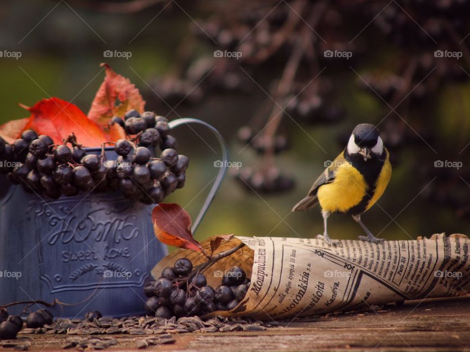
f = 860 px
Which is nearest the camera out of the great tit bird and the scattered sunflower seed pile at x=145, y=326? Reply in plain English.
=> Between the great tit bird and the scattered sunflower seed pile at x=145, y=326, the one that comes first in depth is the scattered sunflower seed pile.
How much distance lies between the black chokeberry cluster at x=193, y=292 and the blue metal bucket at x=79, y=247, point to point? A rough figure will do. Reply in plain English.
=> Straight-line distance, the black chokeberry cluster at x=193, y=292 to the blue metal bucket at x=79, y=247: 8 cm.
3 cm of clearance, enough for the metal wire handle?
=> no
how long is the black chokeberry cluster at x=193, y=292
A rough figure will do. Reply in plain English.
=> Measured along its longest side, the black chokeberry cluster at x=193, y=292 is about 7 cm.
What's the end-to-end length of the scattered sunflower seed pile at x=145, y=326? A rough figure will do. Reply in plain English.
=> Judging from the image, the scattered sunflower seed pile at x=145, y=326 is about 15 cm long.
